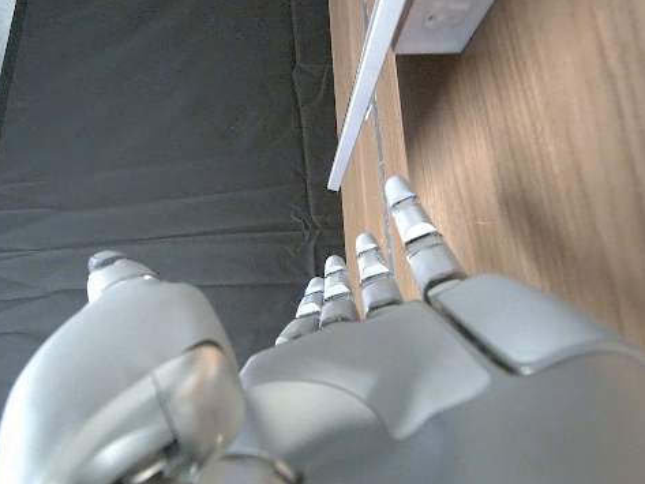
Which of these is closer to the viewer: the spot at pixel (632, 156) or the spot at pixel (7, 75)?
The spot at pixel (632, 156).
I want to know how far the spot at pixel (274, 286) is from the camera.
63 cm.
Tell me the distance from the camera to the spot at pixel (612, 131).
15 cm.
